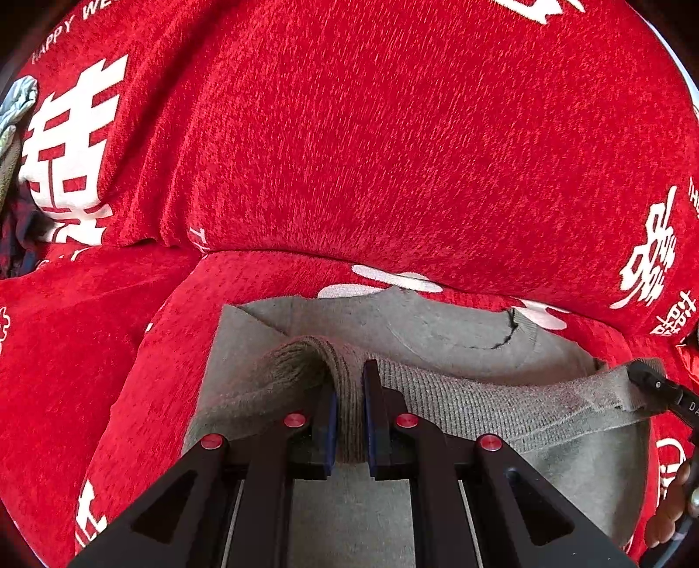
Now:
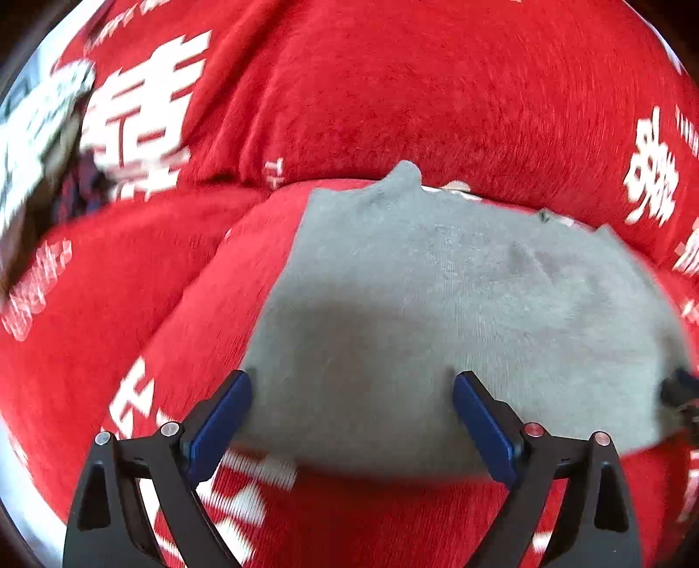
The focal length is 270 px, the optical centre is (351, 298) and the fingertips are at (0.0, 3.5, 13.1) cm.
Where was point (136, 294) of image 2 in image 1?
[70, 397]
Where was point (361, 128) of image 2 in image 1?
[293, 208]
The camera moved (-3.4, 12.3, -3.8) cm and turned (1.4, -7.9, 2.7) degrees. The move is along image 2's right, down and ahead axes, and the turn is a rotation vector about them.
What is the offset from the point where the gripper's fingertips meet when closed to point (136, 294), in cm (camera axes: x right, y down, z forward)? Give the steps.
In image 1: (70, 397)
Lens distortion: too large to triangulate
Estimated depth ~ 20.1 cm
Right of the camera ~ -21.0 cm
Down from the camera ~ -0.3 cm
Offset = (right, down, depth) - fingertips = (-21.0, -0.3, 20.1) - (0.0, 3.5, 13.1) = (-21.0, -3.8, 7.0) cm
Between the fingers? no
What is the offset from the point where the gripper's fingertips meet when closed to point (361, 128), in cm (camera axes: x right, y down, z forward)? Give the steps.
In image 1: (293, 208)
Lens distortion: too large to triangulate
Estimated depth ~ 26.1 cm
Right of the camera ~ 1.1 cm
Down from the camera ~ -19.2 cm
Offset = (right, down, depth) - fingertips = (1.1, -19.2, 26.1) - (0.0, 3.5, 13.1) = (1.1, -22.7, 13.0) cm
Between the fingers? no
